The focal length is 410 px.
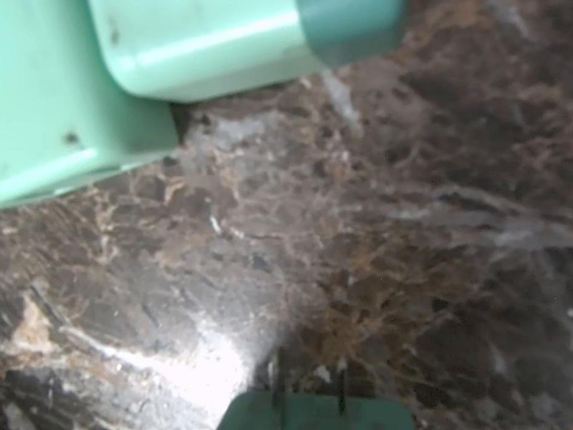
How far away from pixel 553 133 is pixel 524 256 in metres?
0.02

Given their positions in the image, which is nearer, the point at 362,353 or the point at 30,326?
the point at 362,353

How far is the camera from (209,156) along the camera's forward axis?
0.297 feet

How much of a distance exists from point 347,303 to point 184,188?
0.141 feet

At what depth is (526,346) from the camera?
3.16 inches

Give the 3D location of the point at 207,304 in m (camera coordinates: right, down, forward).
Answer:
(-0.019, 0.020, 0.097)

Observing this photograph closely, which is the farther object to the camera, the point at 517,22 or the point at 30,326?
the point at 30,326

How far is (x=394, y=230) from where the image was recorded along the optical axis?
3.27 inches

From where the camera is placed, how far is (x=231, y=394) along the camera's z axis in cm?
9.9

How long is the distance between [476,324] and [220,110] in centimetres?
6.7

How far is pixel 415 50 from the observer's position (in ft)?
0.25

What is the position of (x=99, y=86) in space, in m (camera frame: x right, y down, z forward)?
(-0.029, -0.019, 0.068)

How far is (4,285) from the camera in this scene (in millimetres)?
111

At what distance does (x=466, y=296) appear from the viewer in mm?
82

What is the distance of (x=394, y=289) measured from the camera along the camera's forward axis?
0.09 meters

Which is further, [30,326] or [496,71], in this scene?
[30,326]

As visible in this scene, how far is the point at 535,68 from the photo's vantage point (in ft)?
0.24

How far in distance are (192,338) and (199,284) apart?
0.043 ft

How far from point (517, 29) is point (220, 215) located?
6.6 cm

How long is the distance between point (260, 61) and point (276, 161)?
1.04 inches

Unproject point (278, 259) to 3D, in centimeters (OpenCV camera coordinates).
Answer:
(-0.2, 0.9, 9.1)
